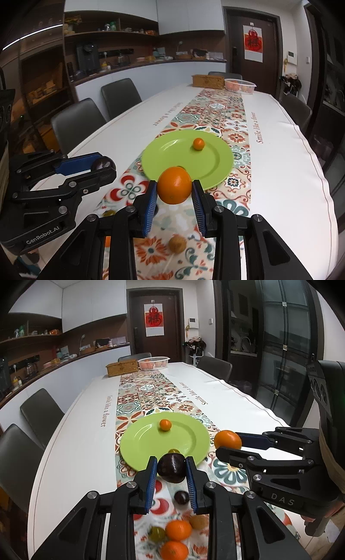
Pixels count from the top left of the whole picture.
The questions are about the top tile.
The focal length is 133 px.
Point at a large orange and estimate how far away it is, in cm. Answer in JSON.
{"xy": [174, 185], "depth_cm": 10.6}
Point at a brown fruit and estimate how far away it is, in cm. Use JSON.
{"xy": [177, 243], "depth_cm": 15.3}
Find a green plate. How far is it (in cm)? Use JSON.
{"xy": [172, 155], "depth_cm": 33.8}
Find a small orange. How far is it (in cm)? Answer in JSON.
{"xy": [198, 144], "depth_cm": 33.0}
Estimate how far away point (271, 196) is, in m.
0.211
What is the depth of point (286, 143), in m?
0.343
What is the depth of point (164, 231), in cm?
19.0
